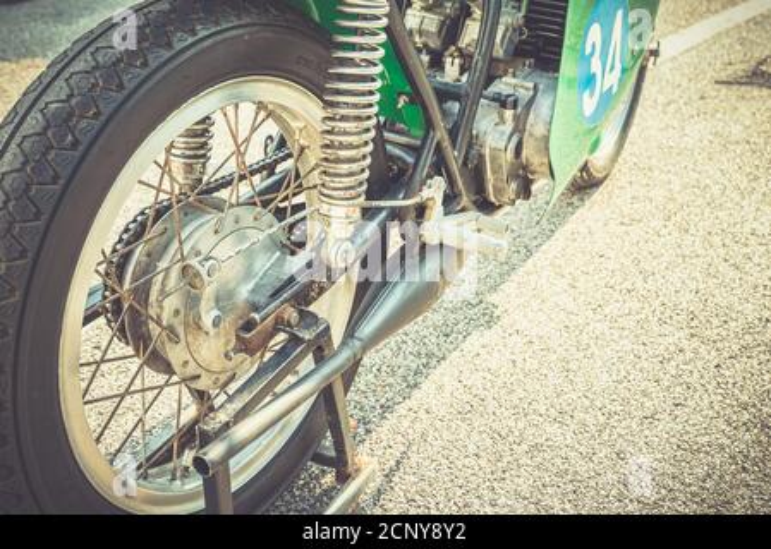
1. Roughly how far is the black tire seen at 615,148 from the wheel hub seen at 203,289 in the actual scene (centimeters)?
125.7cm
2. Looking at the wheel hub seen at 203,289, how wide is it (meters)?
0.208m
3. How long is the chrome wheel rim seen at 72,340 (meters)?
0.496m
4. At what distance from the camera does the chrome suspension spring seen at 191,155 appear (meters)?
1.504m
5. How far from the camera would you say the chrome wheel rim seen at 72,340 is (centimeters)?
127.3cm
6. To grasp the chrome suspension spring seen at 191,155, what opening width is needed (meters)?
0.050m
